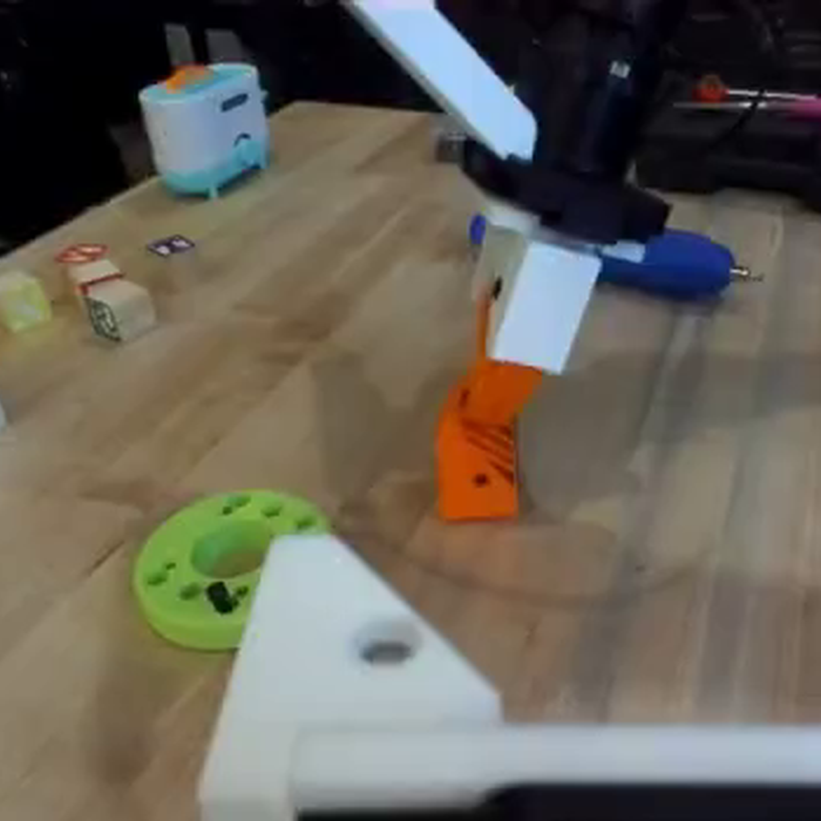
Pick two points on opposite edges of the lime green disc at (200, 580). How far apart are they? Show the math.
Actual span ≈ 8.7 cm
Edge pixels: (159, 633), (273, 490)
Span in the image = √((273 - 159)² + (633 - 490)²) = 183 px
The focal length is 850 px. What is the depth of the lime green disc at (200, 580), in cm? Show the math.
Depth = focal length × actual span / span in the image = 850 × 8.7 / 183 = 40.4 cm
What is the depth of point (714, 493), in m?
0.449
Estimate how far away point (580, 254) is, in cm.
34.6
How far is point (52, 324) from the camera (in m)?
0.607
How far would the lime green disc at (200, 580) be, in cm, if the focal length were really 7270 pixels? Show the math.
Depth = focal length × actual span / span in the image = 7270 × 8.7 / 183 = 345.6 cm
